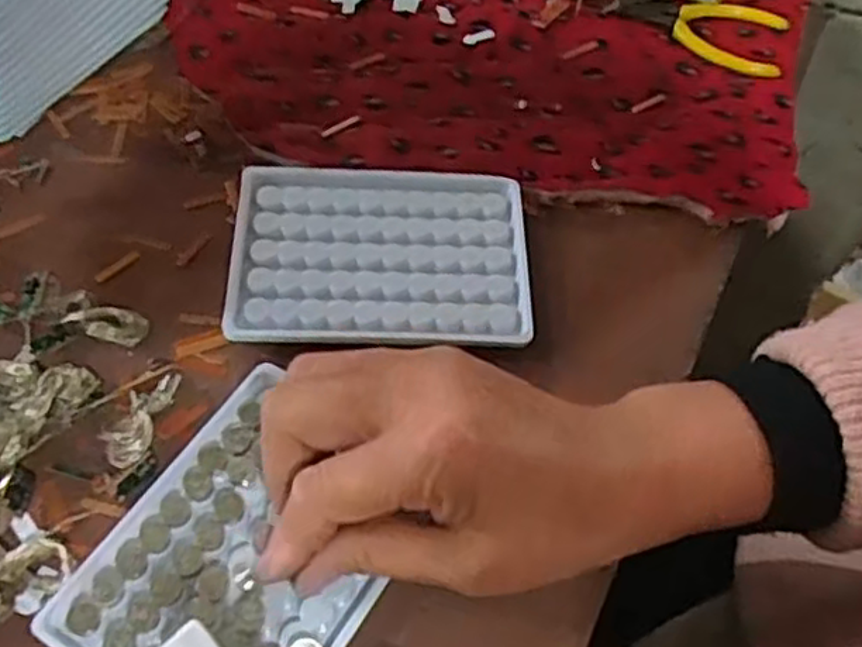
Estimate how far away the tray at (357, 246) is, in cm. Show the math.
Opposite edges: (230, 254), (527, 260)
Physical size ≈ 13.4 cm
Size in pixels = √((527 - 230)² + (260 - 254)²) = 297 px
Focal length ≈ 870 px
Distance = focal length · physical size / size in pixels = 870 · 13.4 / 297 = 39.3 cm
